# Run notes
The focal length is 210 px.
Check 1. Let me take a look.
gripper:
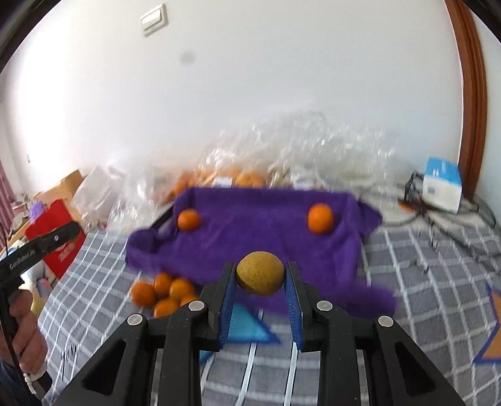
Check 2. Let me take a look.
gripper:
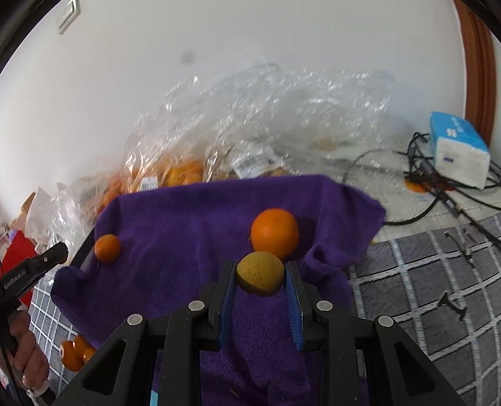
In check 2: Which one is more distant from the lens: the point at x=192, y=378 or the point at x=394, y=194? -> point at x=394, y=194
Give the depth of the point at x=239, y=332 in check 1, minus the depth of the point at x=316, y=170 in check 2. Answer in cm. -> -3.7
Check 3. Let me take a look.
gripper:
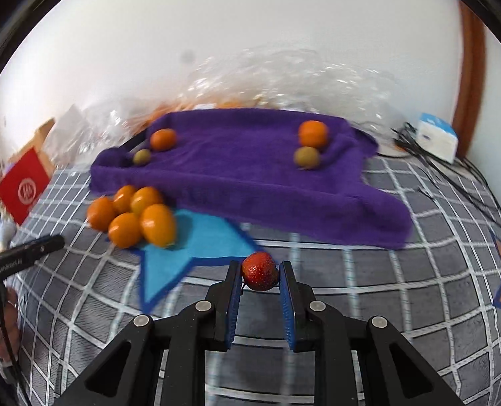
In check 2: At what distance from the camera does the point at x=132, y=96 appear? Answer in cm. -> 31.3
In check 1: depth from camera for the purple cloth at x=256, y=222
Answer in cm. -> 34.2
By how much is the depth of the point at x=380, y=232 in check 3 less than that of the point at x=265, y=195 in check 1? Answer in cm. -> 23.0
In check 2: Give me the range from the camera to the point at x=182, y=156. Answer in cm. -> 31.0
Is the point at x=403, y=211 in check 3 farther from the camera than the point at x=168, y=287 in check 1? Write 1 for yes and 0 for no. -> 0
